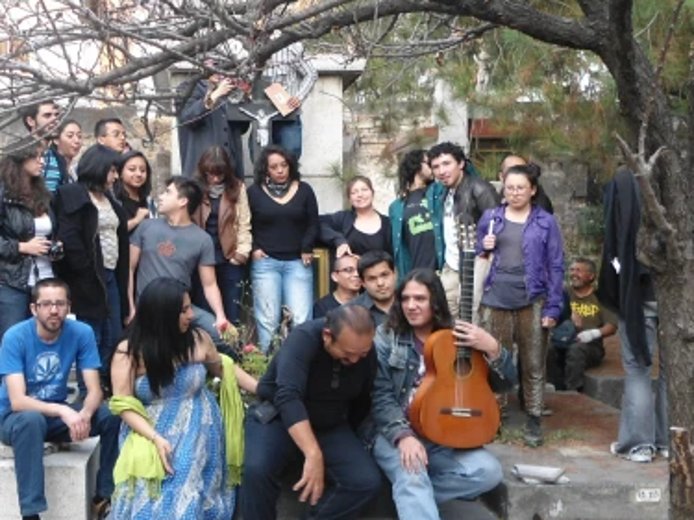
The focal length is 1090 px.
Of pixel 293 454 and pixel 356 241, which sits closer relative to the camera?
pixel 293 454

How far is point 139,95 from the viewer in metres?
3.50

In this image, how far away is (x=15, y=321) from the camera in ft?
21.8

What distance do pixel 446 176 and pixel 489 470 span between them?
2.51 meters

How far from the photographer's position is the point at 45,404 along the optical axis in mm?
5410

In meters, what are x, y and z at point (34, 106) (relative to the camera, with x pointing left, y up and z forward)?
(0.91, 0.45, 3.13)

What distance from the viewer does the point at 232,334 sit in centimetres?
703

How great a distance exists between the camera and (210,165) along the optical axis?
23.9 ft

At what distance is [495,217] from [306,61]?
6.76 feet

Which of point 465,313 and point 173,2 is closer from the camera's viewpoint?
point 173,2

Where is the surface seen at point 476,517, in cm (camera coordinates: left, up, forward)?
(-68, -136, 581)

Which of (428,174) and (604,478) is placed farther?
(428,174)

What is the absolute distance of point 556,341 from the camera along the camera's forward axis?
29.7 feet

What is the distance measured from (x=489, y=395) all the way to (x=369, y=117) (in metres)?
7.77

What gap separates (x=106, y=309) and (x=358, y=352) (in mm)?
2293

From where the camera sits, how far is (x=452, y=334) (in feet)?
18.8

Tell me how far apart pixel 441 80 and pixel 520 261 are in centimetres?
474

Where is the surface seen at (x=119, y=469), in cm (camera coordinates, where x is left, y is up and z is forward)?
(107, -99, 505)

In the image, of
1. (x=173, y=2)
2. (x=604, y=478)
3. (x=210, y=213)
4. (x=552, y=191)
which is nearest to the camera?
(x=173, y=2)

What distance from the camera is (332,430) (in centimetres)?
539

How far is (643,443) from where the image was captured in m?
6.62

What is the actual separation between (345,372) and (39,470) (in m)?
1.57

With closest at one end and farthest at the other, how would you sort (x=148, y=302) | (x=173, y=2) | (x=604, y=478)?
(x=173, y=2)
(x=148, y=302)
(x=604, y=478)
